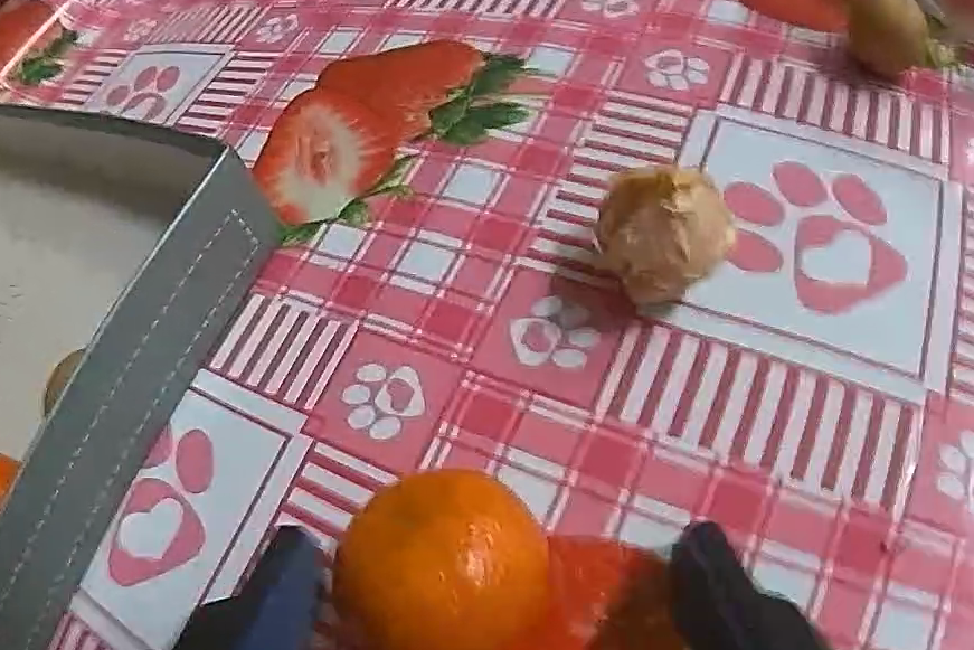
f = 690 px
Can you measure the orange at (440, 572) to the tray at (48, 234)?
=> 200 mm
To grasp the orange at (440, 572), what opening width is needed?
=> 34 mm
How far from the camera would you say the orange at (440, 572) is?
=> 101 mm
